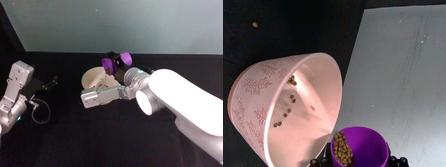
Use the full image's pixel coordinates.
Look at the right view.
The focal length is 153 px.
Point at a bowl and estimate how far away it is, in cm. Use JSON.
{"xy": [249, 92], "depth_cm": 12.9}
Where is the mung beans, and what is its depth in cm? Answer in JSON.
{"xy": [342, 148], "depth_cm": 15.5}
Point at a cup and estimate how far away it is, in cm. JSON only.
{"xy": [367, 152], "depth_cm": 15.9}
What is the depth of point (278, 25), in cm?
18.8
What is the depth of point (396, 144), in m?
0.636
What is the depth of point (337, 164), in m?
0.128
